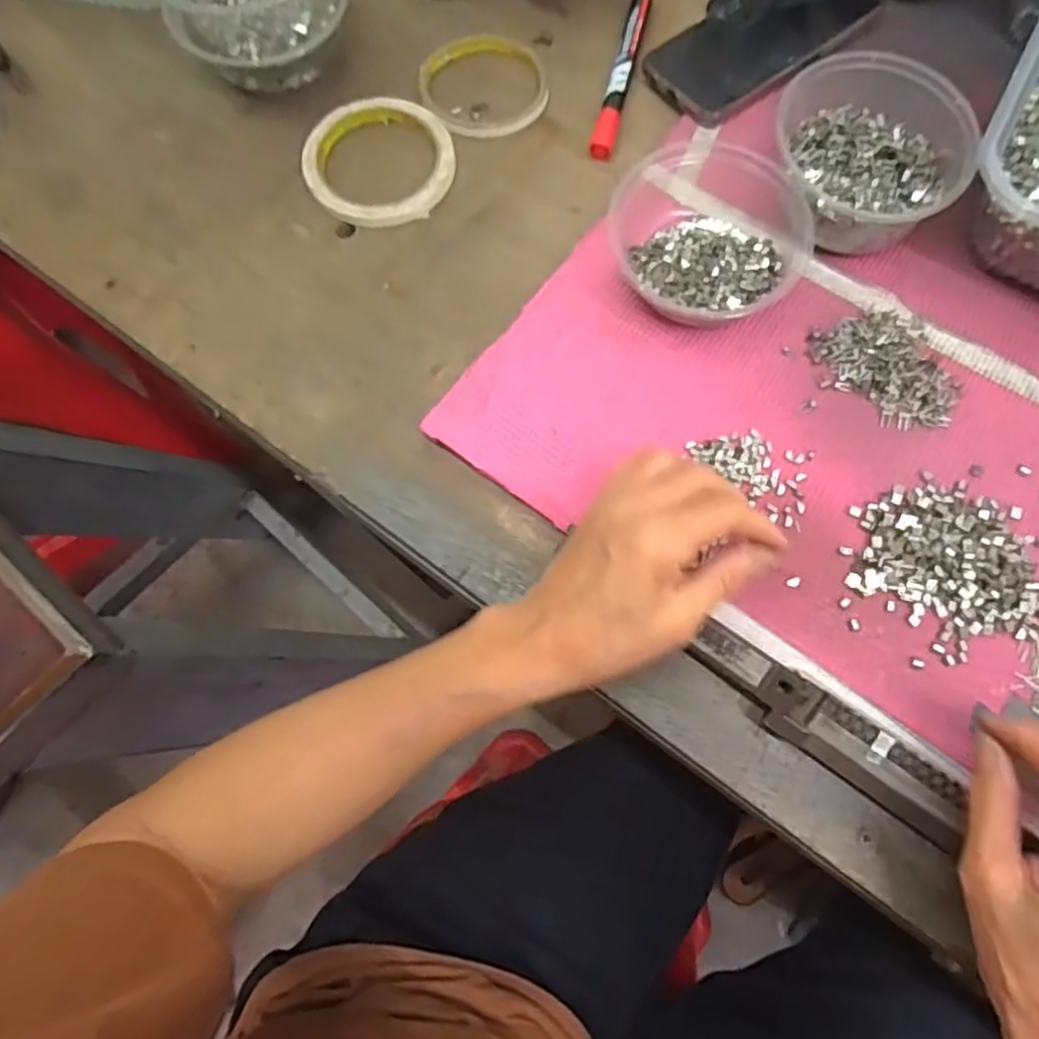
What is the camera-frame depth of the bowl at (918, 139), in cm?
43.0
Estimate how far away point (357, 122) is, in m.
0.467
